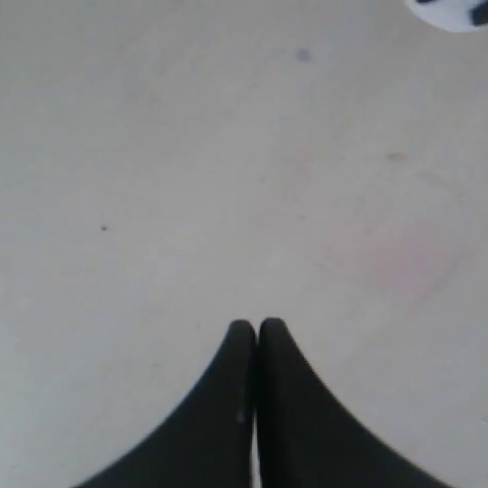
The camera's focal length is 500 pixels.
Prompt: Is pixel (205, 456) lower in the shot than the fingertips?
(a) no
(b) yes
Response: b

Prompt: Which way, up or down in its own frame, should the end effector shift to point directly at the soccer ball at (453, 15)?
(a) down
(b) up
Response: b

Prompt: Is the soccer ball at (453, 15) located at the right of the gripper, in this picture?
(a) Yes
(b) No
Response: a

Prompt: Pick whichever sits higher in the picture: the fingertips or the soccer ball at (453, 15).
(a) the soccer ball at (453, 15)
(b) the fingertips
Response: a

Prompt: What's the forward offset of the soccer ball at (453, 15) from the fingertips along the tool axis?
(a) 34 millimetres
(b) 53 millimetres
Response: a

